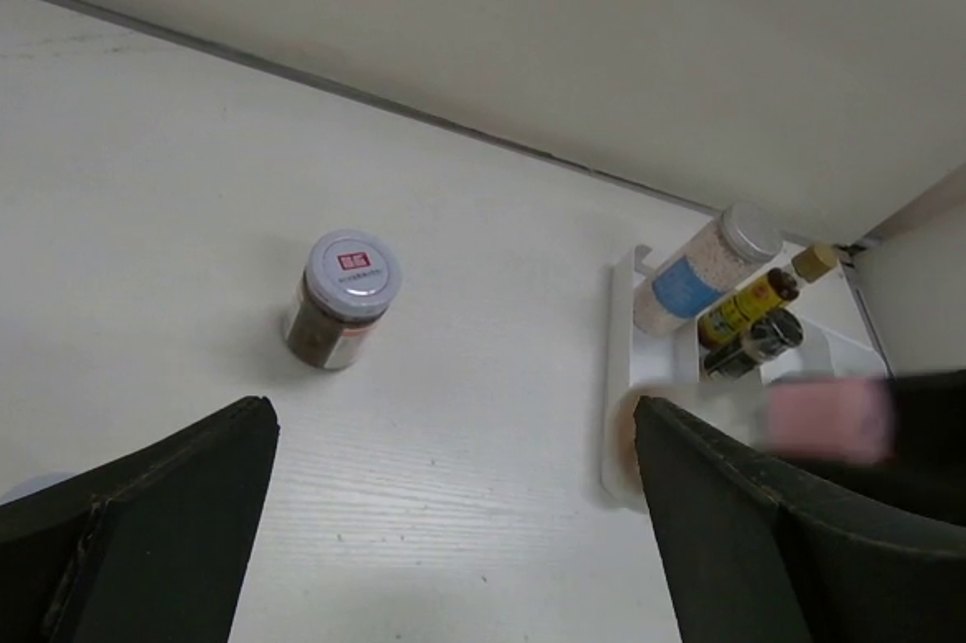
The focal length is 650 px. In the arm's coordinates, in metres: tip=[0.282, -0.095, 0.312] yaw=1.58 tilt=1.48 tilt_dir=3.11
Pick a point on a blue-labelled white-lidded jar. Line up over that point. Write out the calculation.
Blue-labelled white-lidded jar: pixel (351, 276)
Going straight down, the gripper lands at: (256, 624)
Error right in the image ≈ 0.011 m
Error up in the image ≈ 0.192 m
Image right, in the arm's axes = (cos(yaw), sin(yaw)) = (cos(1.58), sin(1.58)) = (-0.009, 1.000)
Image up, in the arm's axes = (-sin(yaw), cos(yaw)) = (-1.000, -0.009)
Move = error right × image right + error up × image up = 0.011 × (-0.009, 1.000) + 0.192 × (-1.000, -0.009) = (-0.192, 0.009) m
Goal = tip + move = (0.282, -0.095) + (-0.192, 0.009) = (0.090, -0.086) m
Distance to move = √((-0.192)² + 0.009²) = 0.192 m
Lined up before the move (within 0.02 m)? 0.192 ≥ 0.02, so no
